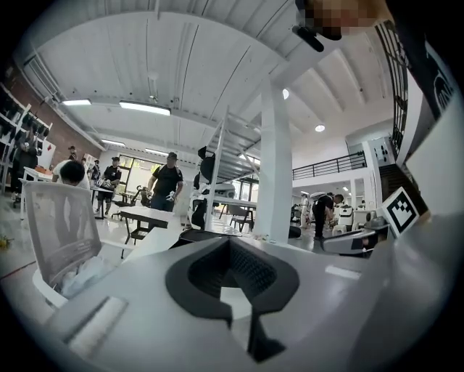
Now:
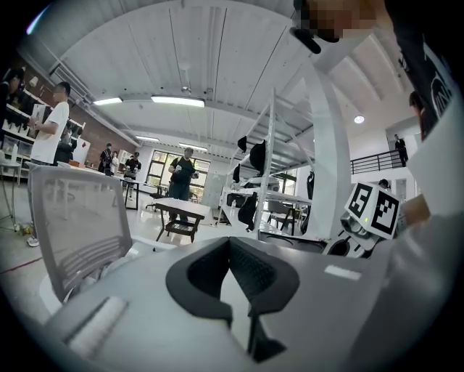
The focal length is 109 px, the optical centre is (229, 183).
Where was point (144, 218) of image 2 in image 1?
[111, 228]
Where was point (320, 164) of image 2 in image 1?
[263, 173]
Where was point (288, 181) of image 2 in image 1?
[254, 185]
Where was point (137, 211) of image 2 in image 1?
[103, 221]
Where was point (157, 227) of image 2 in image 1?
[123, 236]
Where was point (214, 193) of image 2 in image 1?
[182, 199]
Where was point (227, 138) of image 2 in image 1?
[193, 145]
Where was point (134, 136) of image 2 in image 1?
[100, 140]
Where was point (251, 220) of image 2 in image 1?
[202, 223]
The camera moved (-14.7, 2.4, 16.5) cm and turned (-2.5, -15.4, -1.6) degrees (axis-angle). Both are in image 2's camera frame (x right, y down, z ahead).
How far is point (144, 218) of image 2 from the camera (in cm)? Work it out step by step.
Same point in image 1: (111, 228)
Lens distortion: too large to triangulate
Depth ~ 213.9 cm
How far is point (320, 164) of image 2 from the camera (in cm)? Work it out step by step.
Same point in image 1: (263, 173)
Lens distortion: too large to triangulate
Depth ~ 73.2 cm
